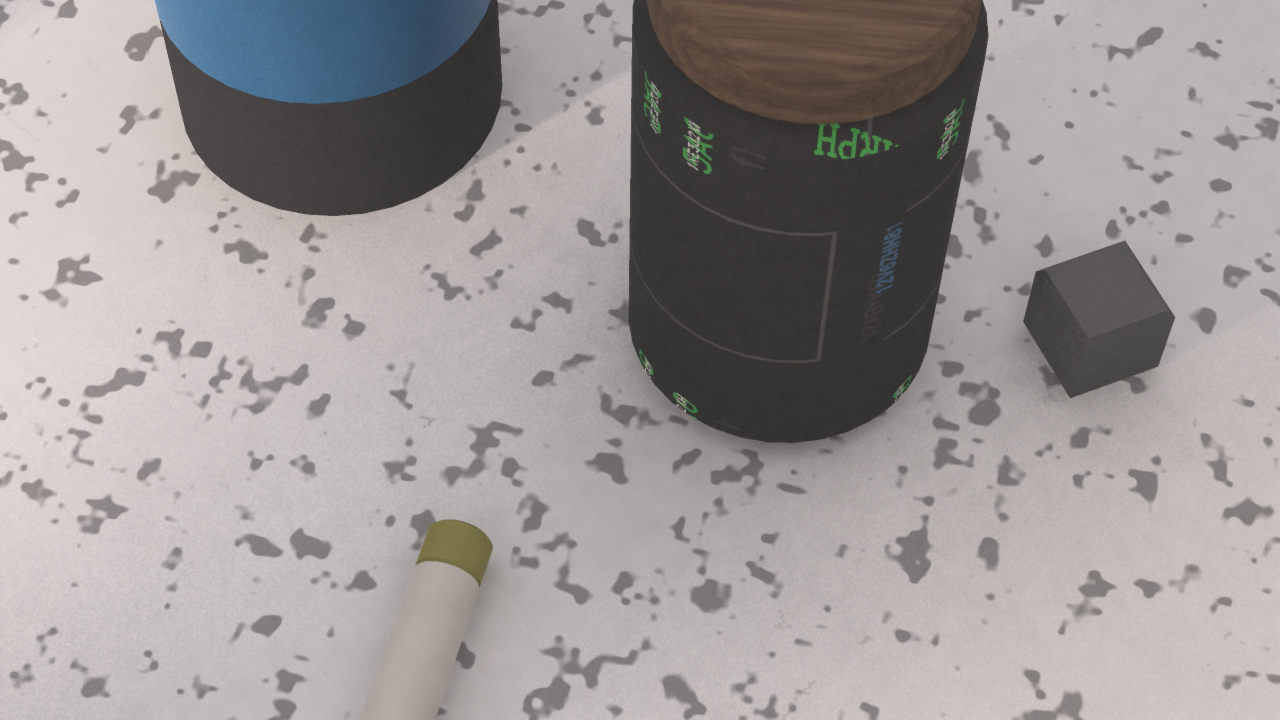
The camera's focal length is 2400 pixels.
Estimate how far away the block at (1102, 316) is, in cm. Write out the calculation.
Real size: about 2.9 cm
Edge pixels: (1035, 341), (1160, 296)
Size in the image = sqrt((1160 - 1035)^2 + (341 - 296)^2) = 133 px
Distance from the camera = focal length * real size / size in the image = 2400 * 2.9 / 133 = 52.3 cm
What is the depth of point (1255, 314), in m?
0.535
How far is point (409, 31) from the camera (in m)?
0.505
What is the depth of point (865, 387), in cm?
49.8
